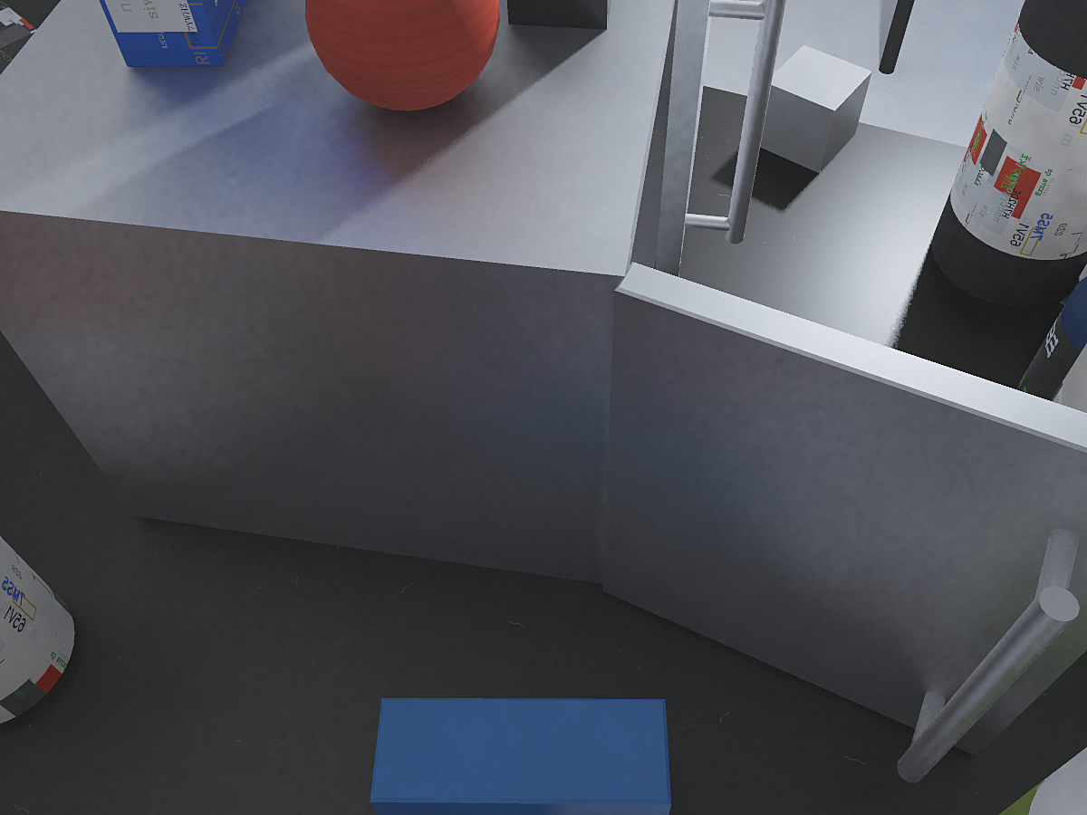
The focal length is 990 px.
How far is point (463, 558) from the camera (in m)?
0.501
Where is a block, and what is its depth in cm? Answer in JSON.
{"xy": [522, 757], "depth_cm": 38.8}
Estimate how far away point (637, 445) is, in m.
0.379
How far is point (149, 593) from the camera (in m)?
0.502
